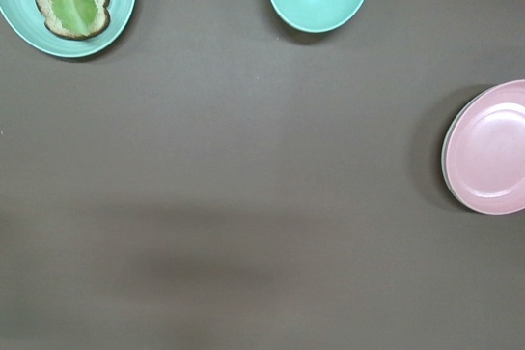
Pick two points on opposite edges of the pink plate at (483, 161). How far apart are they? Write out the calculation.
Actual span ≈ 18.1 cm
Opposite edges: (483, 93), (483, 212)
Span in the image = 212 - 93 = 119 px
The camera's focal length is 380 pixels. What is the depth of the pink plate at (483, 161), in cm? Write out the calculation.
Depth = focal length × actual span / span in the image = 380 × 18.1 / 119 = 57.8 cm
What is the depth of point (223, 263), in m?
0.634
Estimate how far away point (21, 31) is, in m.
0.526
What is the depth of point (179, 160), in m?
0.590
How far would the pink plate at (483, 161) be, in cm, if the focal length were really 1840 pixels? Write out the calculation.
Depth = focal length × actual span / span in the image = 1840 × 18.1 / 119 = 279.9 cm
